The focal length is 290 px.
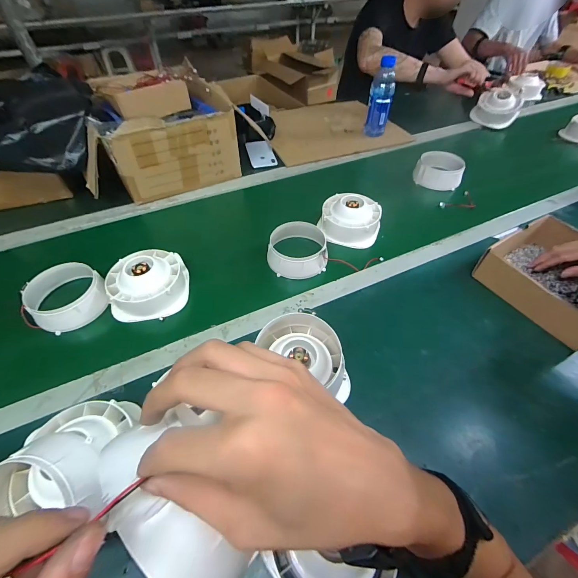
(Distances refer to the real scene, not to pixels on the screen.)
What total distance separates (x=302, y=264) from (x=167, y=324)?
33.3 centimetres

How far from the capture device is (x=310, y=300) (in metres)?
0.55

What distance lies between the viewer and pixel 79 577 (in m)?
0.12

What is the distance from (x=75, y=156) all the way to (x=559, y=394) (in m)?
1.00

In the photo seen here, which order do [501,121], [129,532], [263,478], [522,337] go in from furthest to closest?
[501,121], [522,337], [129,532], [263,478]

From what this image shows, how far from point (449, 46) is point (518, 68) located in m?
0.31

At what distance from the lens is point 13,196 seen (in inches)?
28.10

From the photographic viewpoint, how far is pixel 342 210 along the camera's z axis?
64.3cm

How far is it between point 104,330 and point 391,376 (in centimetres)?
52.3

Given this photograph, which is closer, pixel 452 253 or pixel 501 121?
pixel 452 253

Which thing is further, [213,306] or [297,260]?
[213,306]

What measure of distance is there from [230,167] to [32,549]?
0.80 meters

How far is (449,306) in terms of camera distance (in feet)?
1.74

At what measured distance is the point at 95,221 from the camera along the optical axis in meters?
0.70

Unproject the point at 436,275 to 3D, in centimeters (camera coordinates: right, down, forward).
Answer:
(28.4, -2.6, 57.0)

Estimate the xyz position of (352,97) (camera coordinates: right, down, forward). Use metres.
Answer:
(0.306, -0.934, 1.424)

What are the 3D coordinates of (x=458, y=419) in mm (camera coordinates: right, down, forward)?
(241, 184, 421)

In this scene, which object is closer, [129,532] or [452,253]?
[129,532]

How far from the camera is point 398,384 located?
1.477ft

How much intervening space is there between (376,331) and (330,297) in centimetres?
10.1

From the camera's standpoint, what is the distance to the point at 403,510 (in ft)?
0.51

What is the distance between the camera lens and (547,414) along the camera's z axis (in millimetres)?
420

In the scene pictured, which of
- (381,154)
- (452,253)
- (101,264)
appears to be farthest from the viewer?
(381,154)
